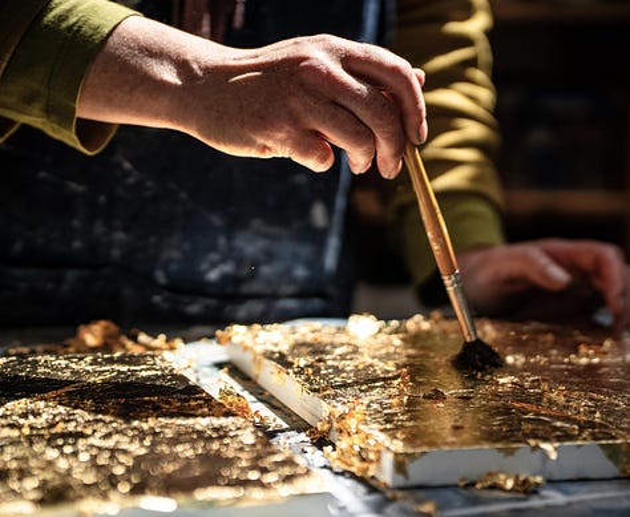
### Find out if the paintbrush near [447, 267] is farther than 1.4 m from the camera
no

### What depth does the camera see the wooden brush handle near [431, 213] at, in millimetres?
roughly 885 mm

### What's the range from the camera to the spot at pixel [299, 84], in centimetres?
roughly 82.3 cm

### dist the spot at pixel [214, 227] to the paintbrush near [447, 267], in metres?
roughly 0.329 m

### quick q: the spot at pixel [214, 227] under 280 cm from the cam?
yes

